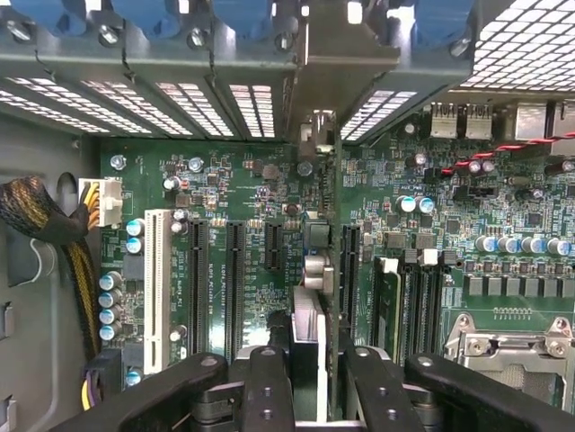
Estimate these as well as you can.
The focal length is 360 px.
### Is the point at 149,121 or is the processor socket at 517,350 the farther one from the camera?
the processor socket at 517,350

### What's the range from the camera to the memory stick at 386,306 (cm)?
about 17.6 centimeters

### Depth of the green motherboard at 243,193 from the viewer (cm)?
about 19.1 centimeters

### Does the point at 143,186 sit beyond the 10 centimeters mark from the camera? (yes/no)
yes

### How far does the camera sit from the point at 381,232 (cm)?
about 19.4 centimeters

